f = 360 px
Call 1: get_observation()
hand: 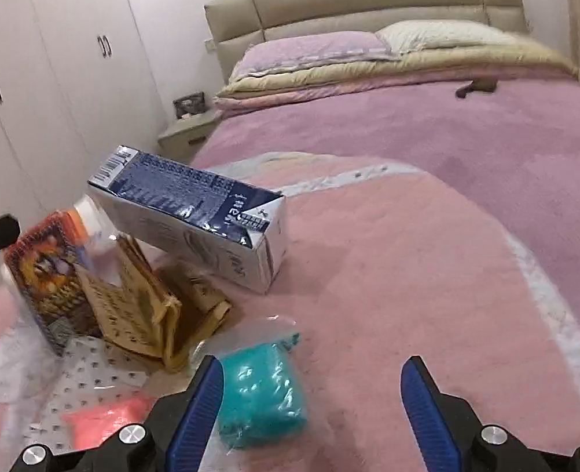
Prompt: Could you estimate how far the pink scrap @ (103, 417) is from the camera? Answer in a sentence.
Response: From the viewpoint of this photo, the pink scrap @ (103, 417) is 144 millimetres away.

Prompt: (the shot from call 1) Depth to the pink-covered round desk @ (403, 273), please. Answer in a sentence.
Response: The z-distance from the camera to the pink-covered round desk @ (403, 273) is 196 millimetres.

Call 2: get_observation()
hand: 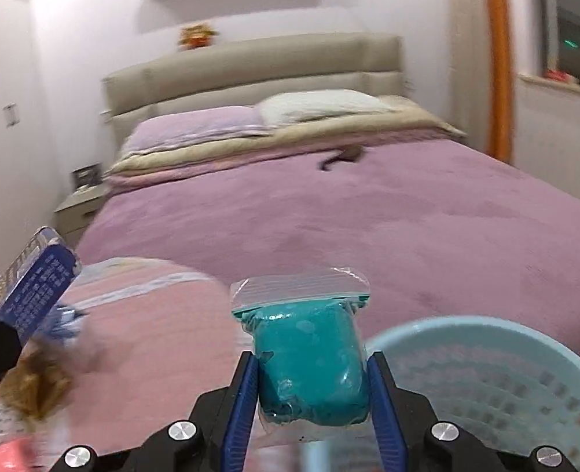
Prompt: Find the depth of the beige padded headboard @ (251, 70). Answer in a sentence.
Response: The estimated depth of the beige padded headboard @ (251, 70) from the camera is 1961 millimetres.

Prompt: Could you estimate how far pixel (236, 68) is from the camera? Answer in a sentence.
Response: In camera coordinates, pixel (236, 68) has a depth of 1937 millimetres.

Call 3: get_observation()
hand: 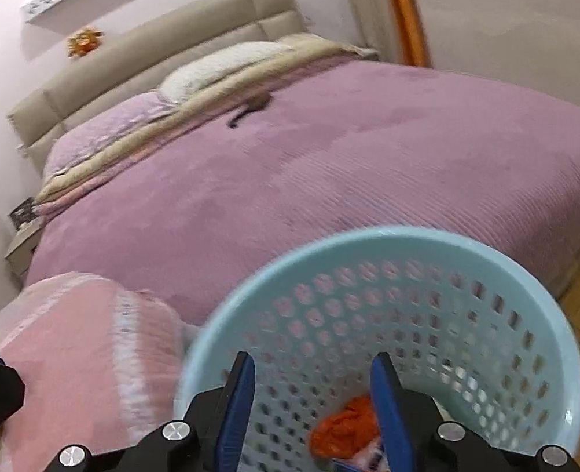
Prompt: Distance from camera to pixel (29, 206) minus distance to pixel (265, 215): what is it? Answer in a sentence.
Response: The additional distance from the camera to pixel (29, 206), beyond pixel (265, 215), is 1198 millimetres.

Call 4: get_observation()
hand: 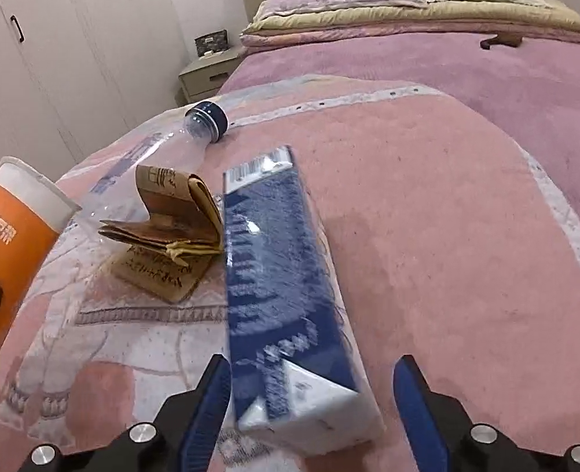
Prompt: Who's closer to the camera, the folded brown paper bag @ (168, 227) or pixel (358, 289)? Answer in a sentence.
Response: Out of the folded brown paper bag @ (168, 227) and pixel (358, 289), closest to the camera is pixel (358, 289).

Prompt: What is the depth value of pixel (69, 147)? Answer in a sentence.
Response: From where the picture was taken, pixel (69, 147) is about 1205 millimetres away.

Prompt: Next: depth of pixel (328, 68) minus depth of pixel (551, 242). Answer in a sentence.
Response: Compared with pixel (551, 242), pixel (328, 68) is farther from the lens by 857 millimetres.

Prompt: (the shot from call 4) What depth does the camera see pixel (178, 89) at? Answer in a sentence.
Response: The estimated depth of pixel (178, 89) from the camera is 2061 millimetres.

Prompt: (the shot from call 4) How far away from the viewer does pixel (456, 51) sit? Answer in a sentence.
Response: Pixel (456, 51) appears at a camera distance of 983 millimetres.

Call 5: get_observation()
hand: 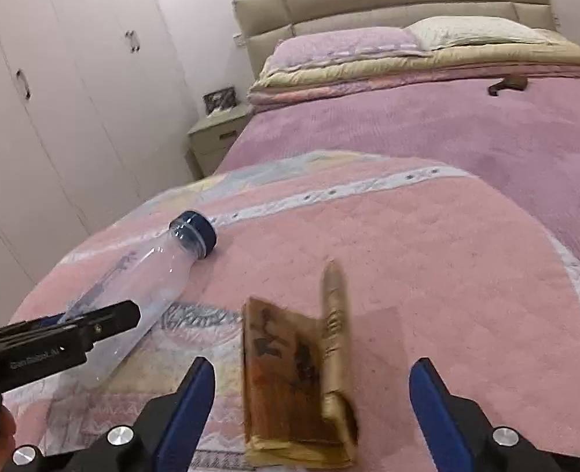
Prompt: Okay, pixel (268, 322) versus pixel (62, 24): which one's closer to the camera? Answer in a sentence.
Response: Between pixel (62, 24) and pixel (268, 322), the nearer to the camera turns out to be pixel (268, 322).

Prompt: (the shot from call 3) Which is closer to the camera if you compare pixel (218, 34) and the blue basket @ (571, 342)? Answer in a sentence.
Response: Of the blue basket @ (571, 342) and pixel (218, 34), the one nearer the lens is the blue basket @ (571, 342).

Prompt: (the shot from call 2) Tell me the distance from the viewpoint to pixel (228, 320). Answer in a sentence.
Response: From the lens, pixel (228, 320) is about 323 millimetres away.

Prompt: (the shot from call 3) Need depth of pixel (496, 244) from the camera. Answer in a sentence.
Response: Pixel (496, 244) lies at roughly 485 millimetres from the camera.

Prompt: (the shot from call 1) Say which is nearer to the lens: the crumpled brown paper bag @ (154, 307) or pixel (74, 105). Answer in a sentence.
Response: Checking the crumpled brown paper bag @ (154, 307) against pixel (74, 105), the one with less depth is the crumpled brown paper bag @ (154, 307).

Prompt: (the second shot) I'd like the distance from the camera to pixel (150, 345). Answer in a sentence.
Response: Seen from the camera, pixel (150, 345) lies at a depth of 305 millimetres.

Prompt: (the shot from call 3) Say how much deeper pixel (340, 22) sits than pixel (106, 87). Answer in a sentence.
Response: Subtracting the depth of pixel (106, 87) from that of pixel (340, 22) gives 500 millimetres.

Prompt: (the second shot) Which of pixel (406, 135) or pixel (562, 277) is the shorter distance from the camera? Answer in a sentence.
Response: Weighing pixel (406, 135) against pixel (562, 277) for camera distance, the nearer is pixel (562, 277).

